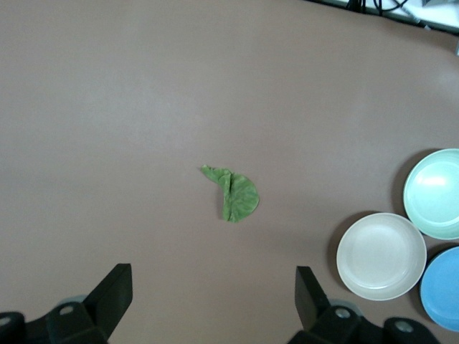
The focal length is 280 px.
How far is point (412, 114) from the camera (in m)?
0.610
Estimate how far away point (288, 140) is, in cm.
61.4
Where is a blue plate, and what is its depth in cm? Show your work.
Location: (440, 279)
Edges: (439, 254), (439, 324)
Apparent span = 324 - 254 = 70 px
Real span ≈ 15.8 cm
Depth = focal length · real span / apparent span = 280 · 15.8 / 70 = 63.2 cm
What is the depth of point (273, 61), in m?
0.603
